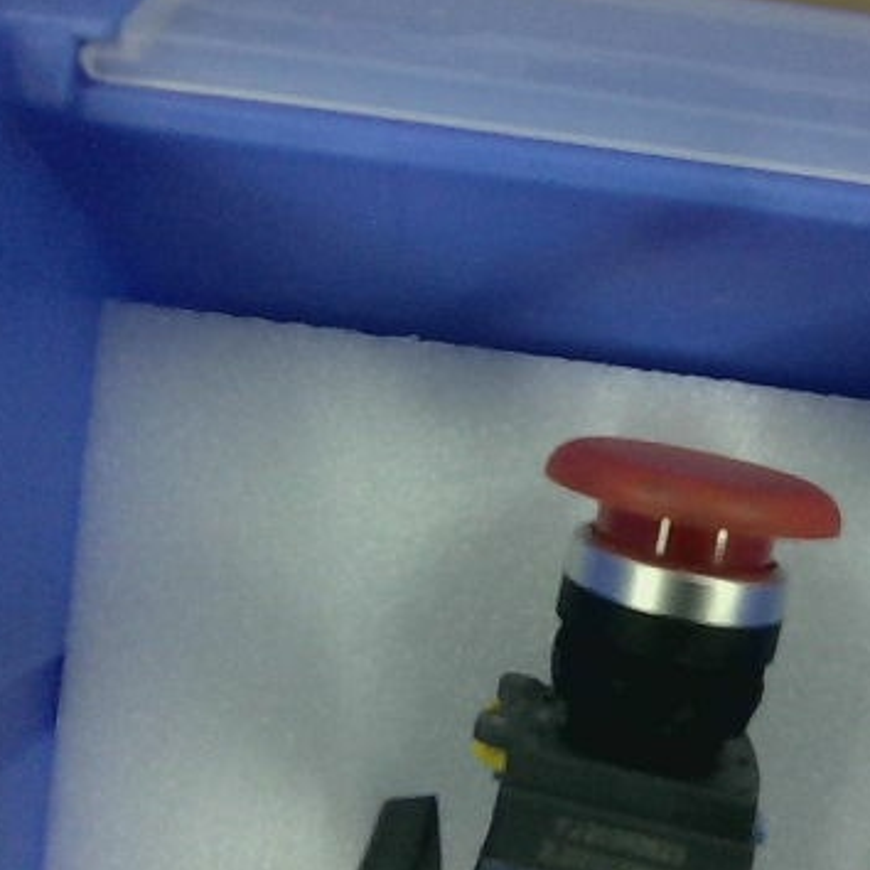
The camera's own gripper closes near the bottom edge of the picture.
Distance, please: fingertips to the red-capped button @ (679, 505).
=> 0.05 m
